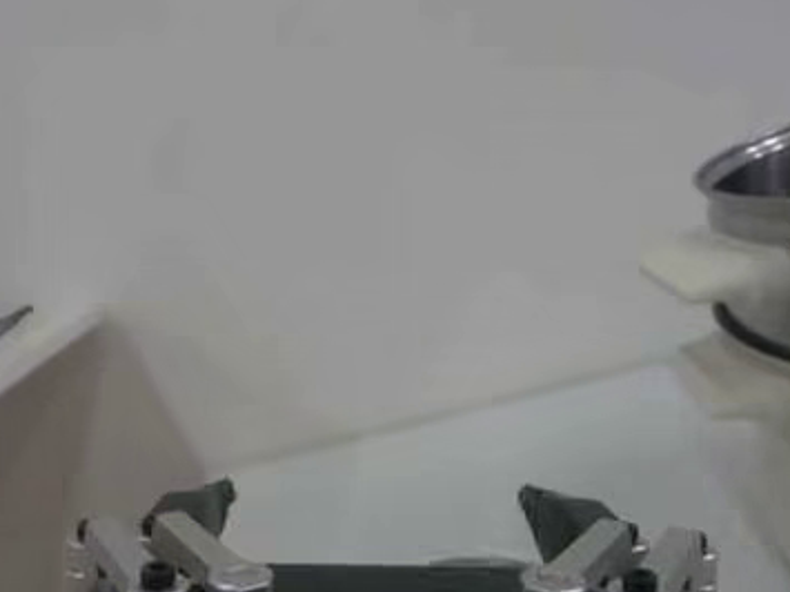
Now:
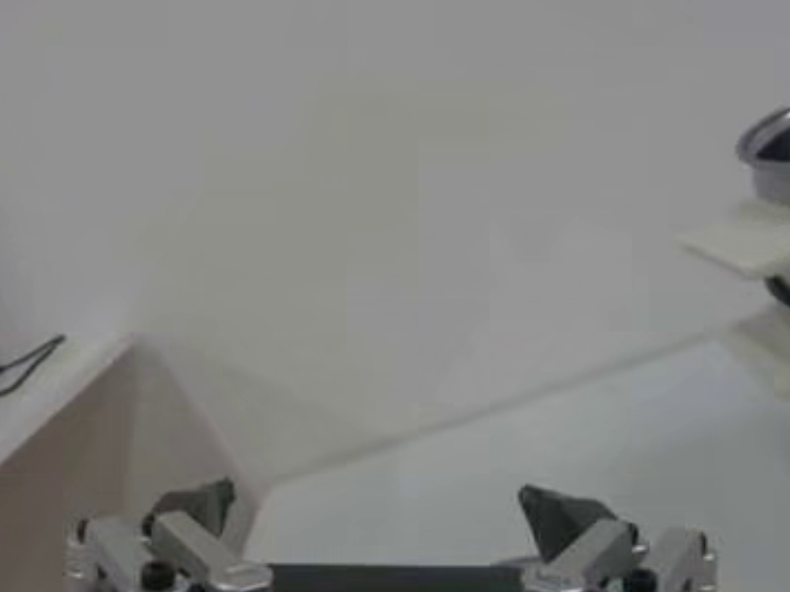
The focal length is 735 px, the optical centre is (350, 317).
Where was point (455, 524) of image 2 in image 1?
[402, 520]
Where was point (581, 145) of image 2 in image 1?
[557, 160]
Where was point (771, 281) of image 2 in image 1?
[717, 307]
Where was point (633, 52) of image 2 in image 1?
[614, 73]
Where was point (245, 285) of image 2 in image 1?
[217, 270]
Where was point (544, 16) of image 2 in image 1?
[530, 31]
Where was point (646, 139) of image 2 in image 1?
[620, 159]
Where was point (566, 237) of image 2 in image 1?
[535, 248]
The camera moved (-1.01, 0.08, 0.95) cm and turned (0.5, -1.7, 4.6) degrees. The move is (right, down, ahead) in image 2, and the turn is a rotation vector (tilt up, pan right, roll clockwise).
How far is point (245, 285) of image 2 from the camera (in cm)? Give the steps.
Same point in image 1: (217, 270)
Lens distortion: small
Corrected for the turn = (217, 270) rotated by (-0.5, 1.7, -4.6) degrees = (236, 287)
Shift in x = 236 − 245 = -9 px, too small to triangulate
Estimated depth ≈ 71.7 cm
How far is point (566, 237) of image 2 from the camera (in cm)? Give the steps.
Same point in image 1: (535, 248)
Lens distortion: small
Corrected for the turn = (535, 248) rotated by (-0.5, 1.7, -4.6) degrees = (552, 238)
Shift in x = 552 − 566 = -14 px
Pixels from centre = 552 − 350 = 202 px
Depth = (focal length × move right − pixels from centre × move ahead) / shift = (735 × (-1.01) − 202 × 0.95) / (-14) = (-742.35 − 191.9) / (-14) = -934.25 / (-14) = 66.7 cm
